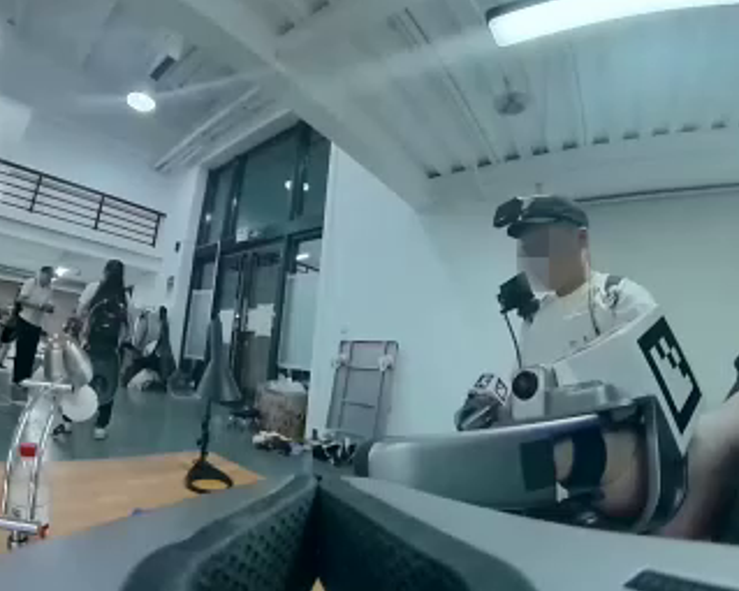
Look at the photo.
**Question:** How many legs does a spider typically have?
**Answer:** A spider typically has eight legs.

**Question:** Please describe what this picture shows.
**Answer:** The picture shows a person in a cap and a light shirt beside a device bearing a black-and-white marker, in a spacious white-walled room where other people stand in the background.

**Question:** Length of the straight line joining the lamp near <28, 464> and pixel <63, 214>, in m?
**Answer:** 5.91 m

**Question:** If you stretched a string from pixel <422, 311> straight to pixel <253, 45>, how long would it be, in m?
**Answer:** 2.38 m

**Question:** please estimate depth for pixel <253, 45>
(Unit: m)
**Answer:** 1.53 m

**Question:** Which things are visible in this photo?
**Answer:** Several people, a folded cart or rack, tall dark-framed glass doors, ceiling lights, a railing and gripper equipment are visible.

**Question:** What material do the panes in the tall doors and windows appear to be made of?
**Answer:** Glass, it appears.

